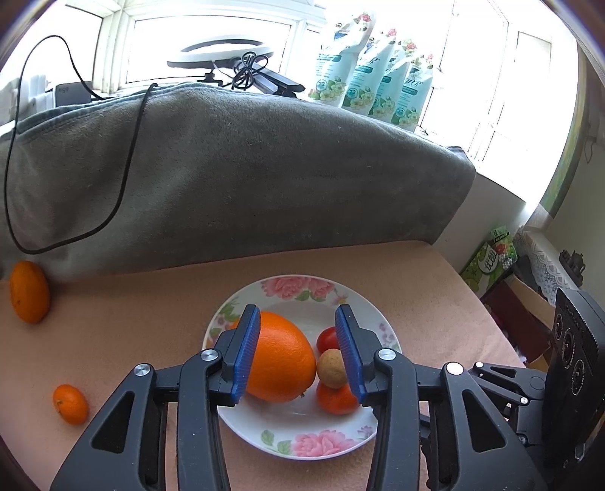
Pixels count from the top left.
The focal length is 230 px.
The distance from the camera to the point at (350,186) comes out to twenty-five centimetres.
The distance from the camera to the point at (385,377) comes out to seven centimetres.
The distance from the camera to the point at (117,133) comes out to thirteen centimetres.
The distance from the camera to the point at (187,256) comes out to twenty-three centimetres.
The distance from the camera to the point at (336,129) comes out to twenty centimetres.
The distance from the camera to the point at (305,195) comes out to twenty-four centimetres.
The distance between the lens and the point at (168,277) is twenty-three centimetres.
The distance of the point at (168,277) from the point at (117,133) is about sixteen centimetres.
